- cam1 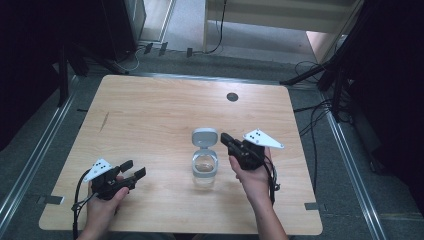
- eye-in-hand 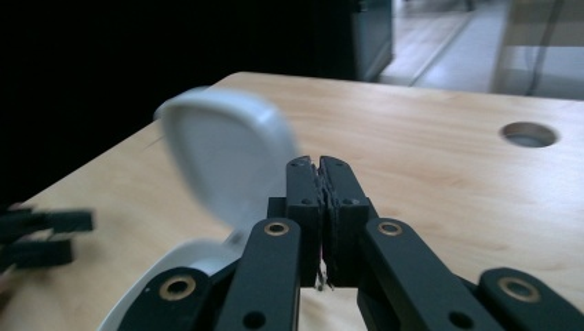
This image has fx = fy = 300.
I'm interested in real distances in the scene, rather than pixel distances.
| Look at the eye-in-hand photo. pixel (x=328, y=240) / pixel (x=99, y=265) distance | 12.7 inches. |
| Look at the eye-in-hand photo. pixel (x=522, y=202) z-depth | 10.2 inches. |
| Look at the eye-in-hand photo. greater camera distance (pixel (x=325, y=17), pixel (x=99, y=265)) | Pixel (x=325, y=17). |
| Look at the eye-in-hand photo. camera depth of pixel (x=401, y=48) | 86.6 inches. |
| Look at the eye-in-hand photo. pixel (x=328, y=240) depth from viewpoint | 3.2 inches. |
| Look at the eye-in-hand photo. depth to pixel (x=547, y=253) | 8.7 inches. |
